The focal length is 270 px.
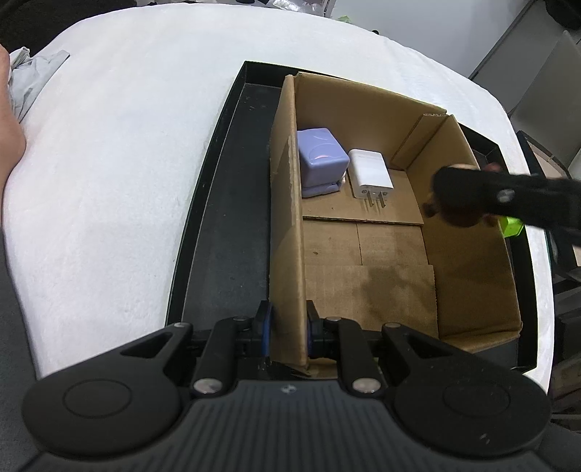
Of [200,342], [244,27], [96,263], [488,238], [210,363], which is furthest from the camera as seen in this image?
[244,27]

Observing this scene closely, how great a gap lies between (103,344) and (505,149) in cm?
66.1

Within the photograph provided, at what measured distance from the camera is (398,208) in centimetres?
25.3

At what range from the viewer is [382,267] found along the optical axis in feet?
0.738

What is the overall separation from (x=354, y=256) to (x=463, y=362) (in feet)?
0.553

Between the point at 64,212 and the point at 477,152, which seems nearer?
the point at 64,212

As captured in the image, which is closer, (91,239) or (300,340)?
(300,340)

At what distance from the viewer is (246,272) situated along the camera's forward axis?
214mm

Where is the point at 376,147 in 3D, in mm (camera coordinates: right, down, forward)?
(84, -95, 248)

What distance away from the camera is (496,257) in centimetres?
15.8

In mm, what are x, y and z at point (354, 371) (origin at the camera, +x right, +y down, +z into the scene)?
(17, 35, 65)

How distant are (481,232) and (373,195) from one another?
108mm

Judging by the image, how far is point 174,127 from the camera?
25.5 cm

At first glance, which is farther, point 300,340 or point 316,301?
point 316,301

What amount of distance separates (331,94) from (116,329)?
0.865 feet

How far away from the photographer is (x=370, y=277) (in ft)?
0.717

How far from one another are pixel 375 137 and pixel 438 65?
1.400 feet

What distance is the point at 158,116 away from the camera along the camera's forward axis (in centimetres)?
25.7

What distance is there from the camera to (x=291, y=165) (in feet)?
0.452

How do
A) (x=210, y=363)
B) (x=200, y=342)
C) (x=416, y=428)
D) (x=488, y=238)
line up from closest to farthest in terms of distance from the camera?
(x=416, y=428) < (x=210, y=363) < (x=200, y=342) < (x=488, y=238)

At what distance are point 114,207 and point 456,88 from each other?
621mm

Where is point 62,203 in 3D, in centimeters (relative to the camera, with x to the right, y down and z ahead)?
(-23.9, -4.0, 20.2)

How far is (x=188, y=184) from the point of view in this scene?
234 mm
